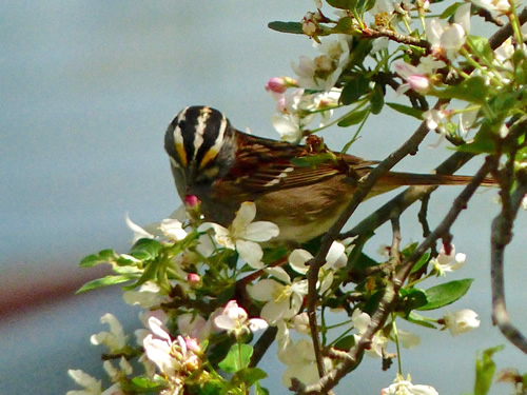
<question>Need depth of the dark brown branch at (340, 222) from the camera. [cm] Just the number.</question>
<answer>41.1</answer>
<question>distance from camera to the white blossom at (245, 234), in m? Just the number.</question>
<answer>0.433</answer>
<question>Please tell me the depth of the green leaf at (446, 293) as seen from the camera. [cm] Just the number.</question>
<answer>45.5</answer>
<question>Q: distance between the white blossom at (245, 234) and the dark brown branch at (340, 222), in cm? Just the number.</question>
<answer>4.3</answer>
